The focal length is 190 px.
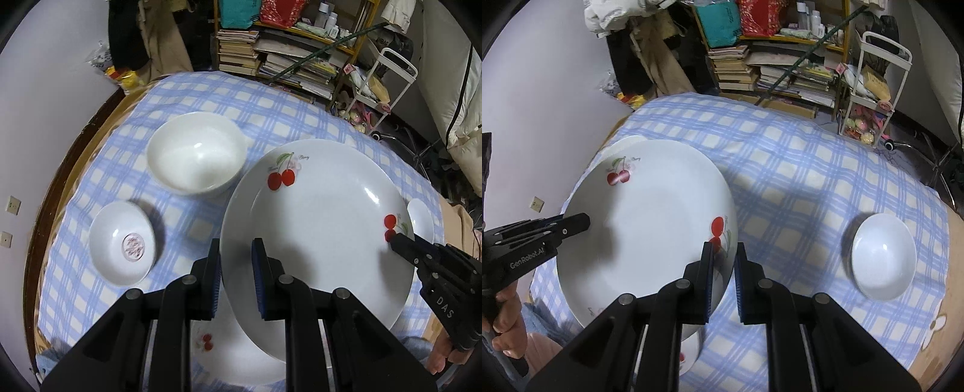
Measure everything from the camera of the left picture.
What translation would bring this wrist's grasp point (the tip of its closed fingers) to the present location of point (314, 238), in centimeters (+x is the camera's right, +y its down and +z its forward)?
(6.4, 0.0, 1.4)

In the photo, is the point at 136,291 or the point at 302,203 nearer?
the point at 136,291

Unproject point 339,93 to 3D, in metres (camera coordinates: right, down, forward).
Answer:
(0.601, -0.612, 0.861)

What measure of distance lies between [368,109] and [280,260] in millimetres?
1356

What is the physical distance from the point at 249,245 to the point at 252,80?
102.6cm

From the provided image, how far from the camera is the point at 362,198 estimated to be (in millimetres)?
156

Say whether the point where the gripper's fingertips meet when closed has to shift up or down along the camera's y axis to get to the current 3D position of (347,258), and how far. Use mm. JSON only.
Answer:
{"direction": "down", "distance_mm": 22}

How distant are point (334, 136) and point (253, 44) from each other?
750mm

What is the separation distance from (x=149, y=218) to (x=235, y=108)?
254 mm

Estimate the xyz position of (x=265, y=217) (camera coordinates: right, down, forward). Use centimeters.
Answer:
(2.0, 1.6, 13.9)

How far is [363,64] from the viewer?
23.05 inches

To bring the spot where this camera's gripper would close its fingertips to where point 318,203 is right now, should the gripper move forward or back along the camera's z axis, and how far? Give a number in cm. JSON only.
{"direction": "forward", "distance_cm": 2.3}

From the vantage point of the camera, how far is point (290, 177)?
150mm

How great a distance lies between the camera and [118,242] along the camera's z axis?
9.31 inches

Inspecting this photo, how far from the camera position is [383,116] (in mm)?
619

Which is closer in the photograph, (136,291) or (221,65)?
(136,291)

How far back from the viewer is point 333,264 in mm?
139

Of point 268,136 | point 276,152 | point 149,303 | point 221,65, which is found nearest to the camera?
point 149,303

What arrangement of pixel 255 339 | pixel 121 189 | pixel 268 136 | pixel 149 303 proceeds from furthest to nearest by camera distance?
pixel 268 136 → pixel 121 189 → pixel 255 339 → pixel 149 303

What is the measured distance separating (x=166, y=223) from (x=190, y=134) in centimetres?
13.9

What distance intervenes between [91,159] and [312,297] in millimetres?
449

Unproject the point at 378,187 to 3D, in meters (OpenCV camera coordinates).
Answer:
(0.141, -0.009, 0.150)

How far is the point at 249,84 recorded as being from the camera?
14.83 inches

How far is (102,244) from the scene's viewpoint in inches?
8.50

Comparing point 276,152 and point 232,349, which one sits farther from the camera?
point 232,349

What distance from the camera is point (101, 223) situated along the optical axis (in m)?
0.211

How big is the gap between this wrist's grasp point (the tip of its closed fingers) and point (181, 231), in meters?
0.146
